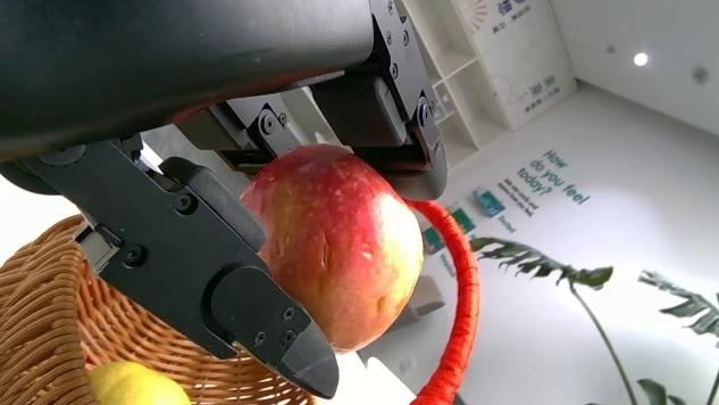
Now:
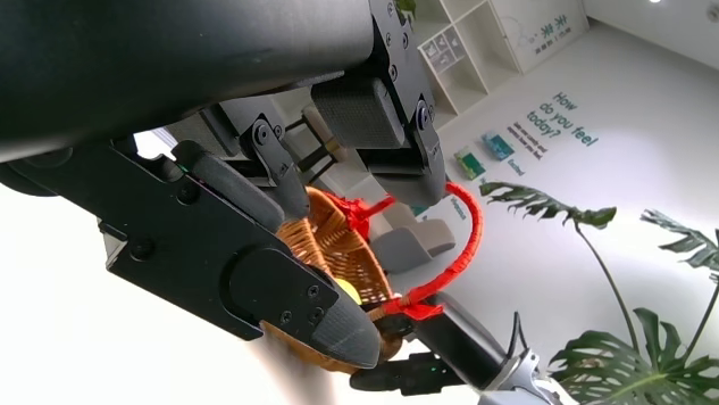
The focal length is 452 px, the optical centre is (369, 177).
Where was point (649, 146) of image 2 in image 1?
[642, 205]
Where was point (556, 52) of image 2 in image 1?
[545, 111]
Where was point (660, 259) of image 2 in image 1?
[661, 325]
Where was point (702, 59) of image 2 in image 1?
[690, 120]
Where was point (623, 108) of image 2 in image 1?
[614, 167]
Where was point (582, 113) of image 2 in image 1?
[572, 170]
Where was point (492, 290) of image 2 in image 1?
[483, 355]
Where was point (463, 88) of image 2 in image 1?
[454, 143]
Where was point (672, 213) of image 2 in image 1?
[671, 275]
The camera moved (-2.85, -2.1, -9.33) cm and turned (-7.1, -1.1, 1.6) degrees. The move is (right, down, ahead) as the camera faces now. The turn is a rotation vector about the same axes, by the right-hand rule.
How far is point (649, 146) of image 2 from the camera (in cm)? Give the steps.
Match in image 1: (642, 205)
Lens distortion: small
With the camera's turn undone = (642, 205) rotated by (7.1, 1.1, -1.6) degrees = (654, 141)
Disparity in x = 654 - 649 = 5 px, too small to triangulate
Estimated depth ≈ 296.5 cm
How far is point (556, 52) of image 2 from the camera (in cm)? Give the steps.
Match in image 1: (545, 111)
Lens distortion: small
With the camera's turn undone = (545, 111) rotated by (7.1, 1.1, -1.6) degrees = (557, 46)
Disparity in y = 46 - 52 = -6 px, too small to triangulate
Estimated depth ≈ 402.8 cm
